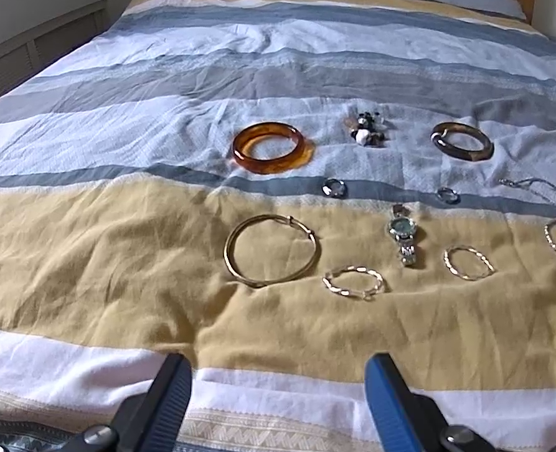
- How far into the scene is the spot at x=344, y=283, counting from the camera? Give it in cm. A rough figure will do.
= 25
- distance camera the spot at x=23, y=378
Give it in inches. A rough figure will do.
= 7
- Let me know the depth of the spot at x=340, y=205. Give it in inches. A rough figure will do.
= 13
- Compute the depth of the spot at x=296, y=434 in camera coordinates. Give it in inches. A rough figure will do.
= 6
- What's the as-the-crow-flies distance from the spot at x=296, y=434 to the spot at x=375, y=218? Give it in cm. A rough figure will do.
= 19
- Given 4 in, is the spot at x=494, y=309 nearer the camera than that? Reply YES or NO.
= NO
